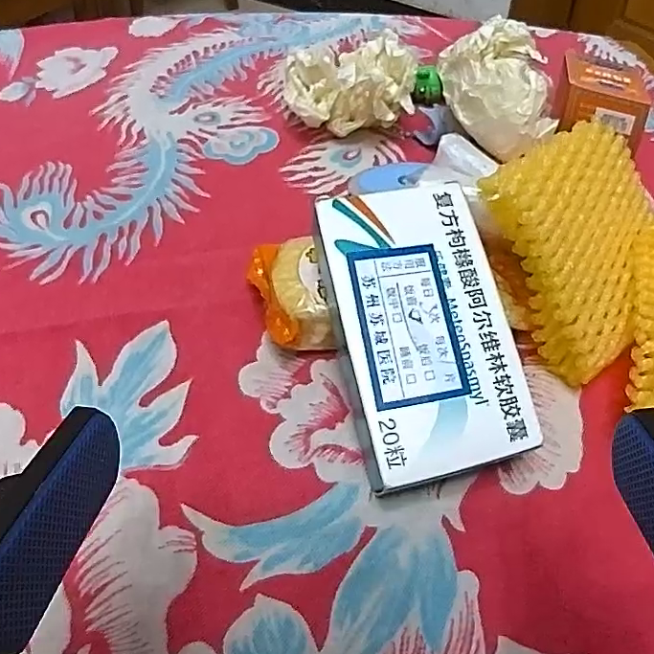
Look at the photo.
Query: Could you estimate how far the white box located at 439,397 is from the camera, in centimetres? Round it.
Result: 16 centimetres
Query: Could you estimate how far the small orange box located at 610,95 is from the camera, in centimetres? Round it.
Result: 27 centimetres
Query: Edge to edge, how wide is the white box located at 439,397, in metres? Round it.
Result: 0.05 metres
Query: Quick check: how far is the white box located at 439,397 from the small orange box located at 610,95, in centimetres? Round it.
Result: 19 centimetres
